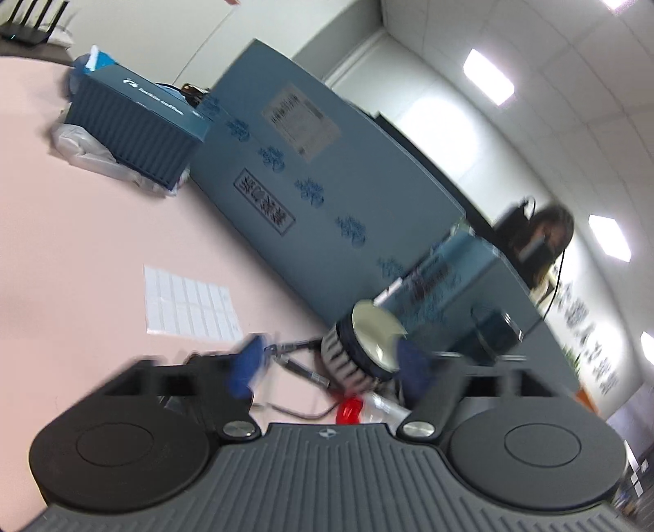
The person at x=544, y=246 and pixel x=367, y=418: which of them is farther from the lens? The person at x=544, y=246.
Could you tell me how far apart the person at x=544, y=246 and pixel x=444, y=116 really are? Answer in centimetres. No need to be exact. 392 centimetres.
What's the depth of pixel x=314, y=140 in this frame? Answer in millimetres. 453 millimetres.
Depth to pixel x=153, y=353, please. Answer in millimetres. 229 millimetres.
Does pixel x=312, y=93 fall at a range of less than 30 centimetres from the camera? No.
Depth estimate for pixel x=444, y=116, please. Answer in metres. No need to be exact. 3.61 metres.
